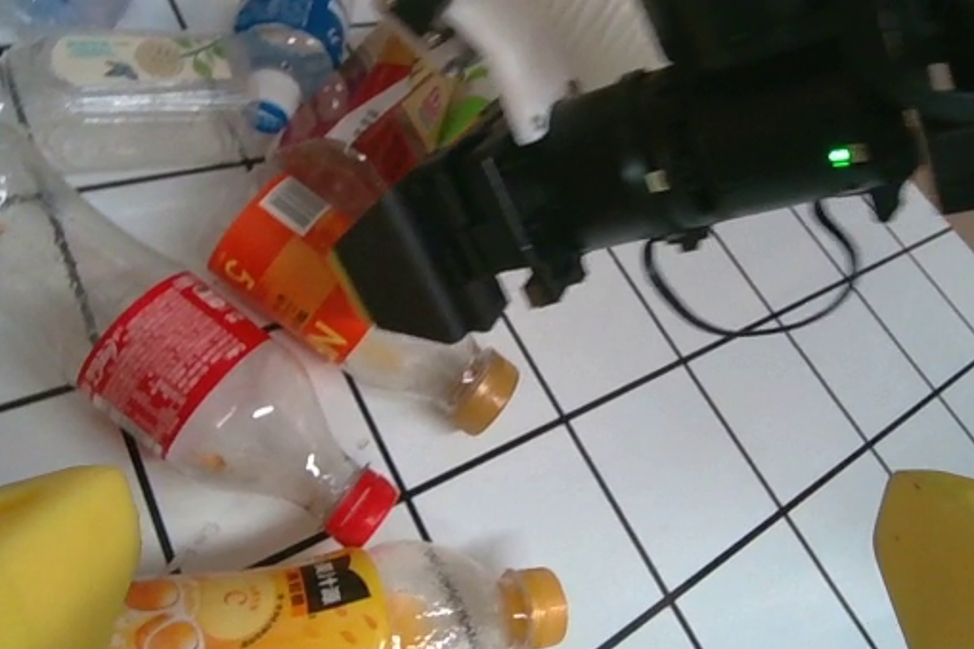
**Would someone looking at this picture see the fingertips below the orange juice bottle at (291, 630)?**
no

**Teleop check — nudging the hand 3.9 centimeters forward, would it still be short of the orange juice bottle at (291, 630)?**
yes

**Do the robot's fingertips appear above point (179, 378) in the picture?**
no

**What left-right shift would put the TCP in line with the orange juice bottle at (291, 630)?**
left by 6.8 centimeters

